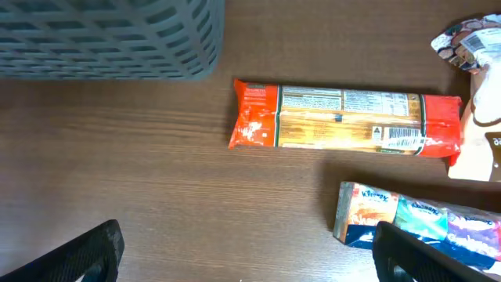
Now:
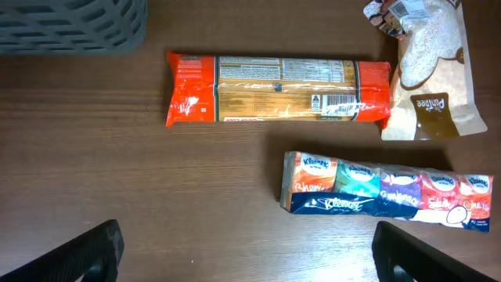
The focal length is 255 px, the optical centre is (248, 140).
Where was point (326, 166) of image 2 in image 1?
[385, 200]
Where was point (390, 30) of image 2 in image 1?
[461, 63]
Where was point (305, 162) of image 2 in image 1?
[364, 194]
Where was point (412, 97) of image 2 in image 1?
[487, 134]
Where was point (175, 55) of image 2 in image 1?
[243, 83]
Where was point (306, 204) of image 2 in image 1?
[362, 238]
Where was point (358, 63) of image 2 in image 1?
[425, 97]
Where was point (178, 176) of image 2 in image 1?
[235, 195]
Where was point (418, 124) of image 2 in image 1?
[495, 165]
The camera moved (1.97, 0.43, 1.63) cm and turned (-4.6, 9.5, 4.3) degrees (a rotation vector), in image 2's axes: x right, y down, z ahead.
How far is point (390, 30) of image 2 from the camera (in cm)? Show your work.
Match in image 1: (461, 63)
Lens distortion: small
Corrected for the turn = (461, 63) rotated by (4.6, -9.5, -4.3) degrees = (396, 37)
Disparity in y = 37 - 30 = 7 px, too small to triangulate
Depth ≈ 36.0 cm
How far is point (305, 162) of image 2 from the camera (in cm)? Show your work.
Match in image 1: (364, 194)
Lens distortion: small
Corrected for the turn = (364, 194) rotated by (4.6, -9.5, -4.3) degrees = (318, 164)
Disparity in x = 318 - 305 = 13 px
Pixels from centre = 318 - 248 = 70 px
Depth = (focal length * move right - pixels from centre * move ahead) / disparity = (255 * 1.97 - 70 * 1.63) / 13 = (502.35 - 114.1) / 13 = 388.25 / 13 = 29.9 cm
